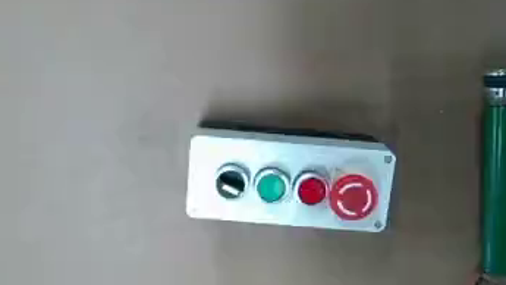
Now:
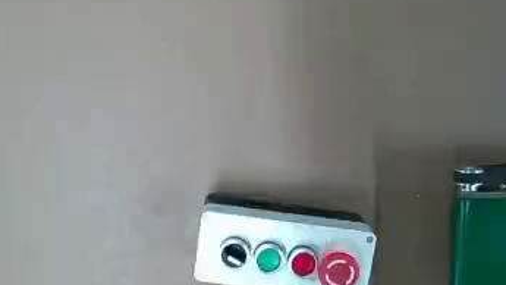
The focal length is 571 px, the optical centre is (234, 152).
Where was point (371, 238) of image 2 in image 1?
[390, 158]
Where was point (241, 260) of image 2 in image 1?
[239, 189]
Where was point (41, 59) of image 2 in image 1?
out of view
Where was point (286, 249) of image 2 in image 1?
[291, 174]
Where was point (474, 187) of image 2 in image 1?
out of view
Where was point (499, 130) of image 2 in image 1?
out of view
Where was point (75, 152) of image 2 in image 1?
[44, 78]
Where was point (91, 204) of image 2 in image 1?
[67, 138]
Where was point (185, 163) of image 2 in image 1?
[171, 85]
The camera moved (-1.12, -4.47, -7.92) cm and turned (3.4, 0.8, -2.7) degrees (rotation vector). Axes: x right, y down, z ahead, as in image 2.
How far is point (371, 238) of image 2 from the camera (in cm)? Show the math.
Same point in image 1: (390, 158)
Lens distortion: small
With the camera's turn undone = (390, 158) rotated by (-3.4, -0.8, 2.7) degrees = (381, 199)
Shift in y = 199 − 238 = -39 px
Pixels from centre = 199 − 152 = 47 px
Depth = (focal length × move down − pixels from centre × move ahead) ÷ shift = (571 × (-4.47) − 47 × (-7.92)) ÷ (-39) = (-2552.37 − (-372.24)) ÷ (-39) = -2180.13 ÷ (-39) = 55.9 cm
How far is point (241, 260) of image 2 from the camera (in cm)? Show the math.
Same point in image 1: (239, 189)
Lens distortion: small
With the camera's turn undone = (239, 189) rotated by (-3.4, -0.8, 2.7) degrees = (228, 223)
Shift in y = 223 − 260 = -37 px
Pixels from centre = 223 − 152 = 71 px
Depth = (focal length × move down − pixels from centre × move ahead) ÷ shift = (571 × (-4.47) − 71 × (-7.92)) ÷ (-37) = (-2552.37 − (-562.32)) ÷ (-37) = -1990.05 ÷ (-37) = 53.8 cm
